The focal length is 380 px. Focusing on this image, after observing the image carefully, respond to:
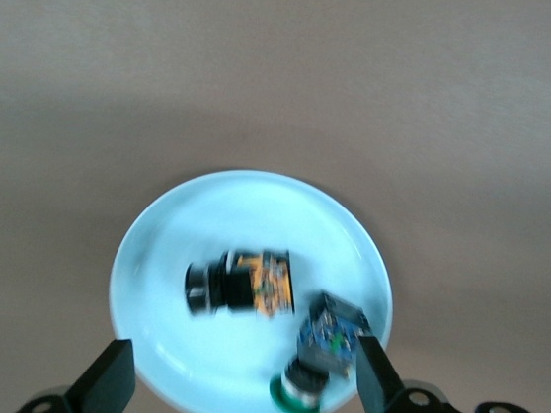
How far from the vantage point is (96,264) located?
0.268 meters

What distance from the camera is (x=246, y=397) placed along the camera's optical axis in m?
0.277

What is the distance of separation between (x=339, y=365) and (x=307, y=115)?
0.518 ft

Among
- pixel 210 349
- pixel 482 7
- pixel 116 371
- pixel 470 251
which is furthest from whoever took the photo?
pixel 210 349

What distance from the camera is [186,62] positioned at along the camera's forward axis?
0.764 ft

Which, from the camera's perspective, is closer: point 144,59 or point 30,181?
point 144,59

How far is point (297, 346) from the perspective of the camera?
0.821 feet

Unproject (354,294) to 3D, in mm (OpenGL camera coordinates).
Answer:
(53, -59, -257)

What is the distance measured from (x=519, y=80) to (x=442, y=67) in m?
0.046

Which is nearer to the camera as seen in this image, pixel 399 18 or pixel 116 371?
pixel 116 371

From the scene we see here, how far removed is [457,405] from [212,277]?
0.664 ft

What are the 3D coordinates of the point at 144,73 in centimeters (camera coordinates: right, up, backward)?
(-8.2, 8.3, -23.6)

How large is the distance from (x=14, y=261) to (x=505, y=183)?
33.7 cm

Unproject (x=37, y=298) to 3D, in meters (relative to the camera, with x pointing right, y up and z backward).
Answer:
(-0.175, -0.068, -0.278)

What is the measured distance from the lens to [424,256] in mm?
253

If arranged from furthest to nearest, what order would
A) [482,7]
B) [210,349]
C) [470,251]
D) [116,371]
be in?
1. [210,349]
2. [470,251]
3. [482,7]
4. [116,371]

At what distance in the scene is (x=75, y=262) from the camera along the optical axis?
269 millimetres

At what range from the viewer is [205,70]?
0.765 feet

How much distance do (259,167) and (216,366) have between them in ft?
0.481

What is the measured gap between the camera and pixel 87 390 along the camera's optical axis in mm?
115

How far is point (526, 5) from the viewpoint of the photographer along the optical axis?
21.5 centimetres

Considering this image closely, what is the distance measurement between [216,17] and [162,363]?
9.24 inches

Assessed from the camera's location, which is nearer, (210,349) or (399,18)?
(399,18)
